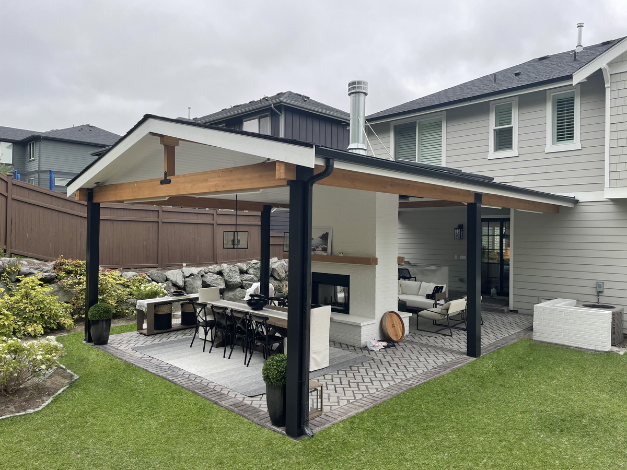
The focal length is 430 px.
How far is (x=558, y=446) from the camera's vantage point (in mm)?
4156

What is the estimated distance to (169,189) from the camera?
19.0ft

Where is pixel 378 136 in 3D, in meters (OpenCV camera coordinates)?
(1.99, -3.03, 13.29)

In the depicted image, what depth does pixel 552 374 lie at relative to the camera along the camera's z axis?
6.29m

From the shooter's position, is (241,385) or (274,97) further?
(274,97)

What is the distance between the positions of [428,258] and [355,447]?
9.93 meters

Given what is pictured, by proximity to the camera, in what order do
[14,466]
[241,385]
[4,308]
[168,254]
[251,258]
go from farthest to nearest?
[251,258], [168,254], [4,308], [241,385], [14,466]

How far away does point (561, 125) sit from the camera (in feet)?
32.4

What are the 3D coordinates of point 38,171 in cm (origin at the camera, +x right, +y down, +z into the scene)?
(-1569, -363, 2481)

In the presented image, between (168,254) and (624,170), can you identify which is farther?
(168,254)

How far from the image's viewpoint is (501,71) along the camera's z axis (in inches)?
500

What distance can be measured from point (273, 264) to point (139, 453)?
10.3 m

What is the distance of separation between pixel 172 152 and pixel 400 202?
6112 millimetres

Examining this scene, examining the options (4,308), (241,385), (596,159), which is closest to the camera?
(241,385)

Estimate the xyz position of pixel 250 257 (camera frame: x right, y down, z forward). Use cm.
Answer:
(-215, 76, 1483)

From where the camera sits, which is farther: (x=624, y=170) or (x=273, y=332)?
(x=624, y=170)

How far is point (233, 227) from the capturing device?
13.7m

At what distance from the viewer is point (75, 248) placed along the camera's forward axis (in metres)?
10.7

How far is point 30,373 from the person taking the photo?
5520 millimetres

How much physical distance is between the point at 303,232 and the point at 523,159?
8.13 metres

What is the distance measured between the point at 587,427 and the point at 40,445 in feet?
18.0

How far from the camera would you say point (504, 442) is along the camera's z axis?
4.25 metres

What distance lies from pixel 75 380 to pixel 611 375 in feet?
24.5
